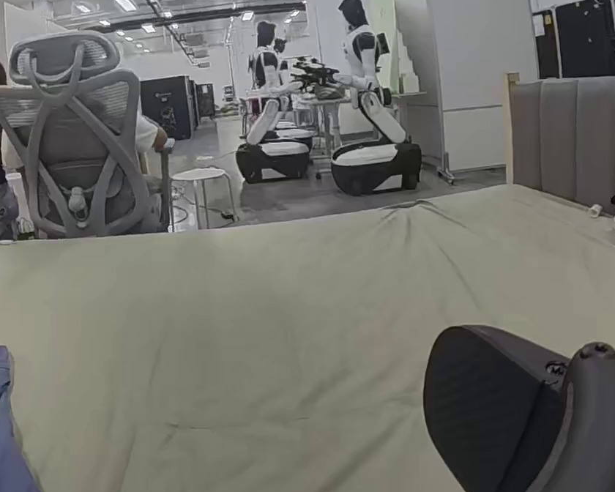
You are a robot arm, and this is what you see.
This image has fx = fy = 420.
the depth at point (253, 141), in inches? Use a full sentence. Point (253, 141) sits 154.5 in from the camera.
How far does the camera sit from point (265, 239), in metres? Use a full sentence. From where the picture was taken, point (265, 239) is about 1.154 m away.
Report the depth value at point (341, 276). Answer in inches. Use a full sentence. The range from the camera to point (341, 276) is 35.8 in.
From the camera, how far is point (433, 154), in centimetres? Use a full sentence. Point (433, 154) lies at roughly 358.8 cm from the camera.
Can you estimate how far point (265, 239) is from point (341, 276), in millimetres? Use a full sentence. As the crow flies, point (341, 276) to point (265, 239) is 321 mm.
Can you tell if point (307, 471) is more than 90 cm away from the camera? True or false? False.
